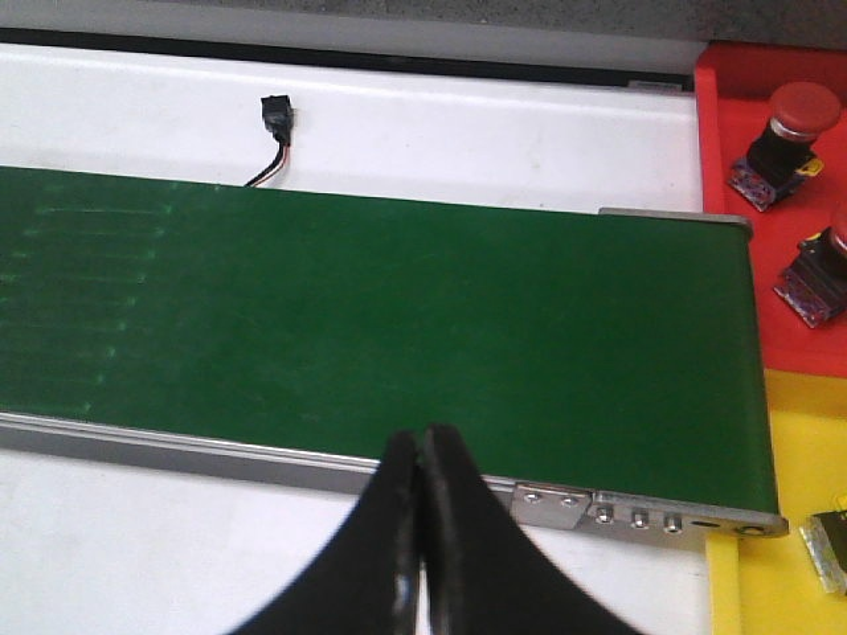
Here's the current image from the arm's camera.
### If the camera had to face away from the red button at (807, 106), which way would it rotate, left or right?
Left

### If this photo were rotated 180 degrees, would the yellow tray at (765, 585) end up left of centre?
Yes

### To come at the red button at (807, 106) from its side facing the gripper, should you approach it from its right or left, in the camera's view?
Left

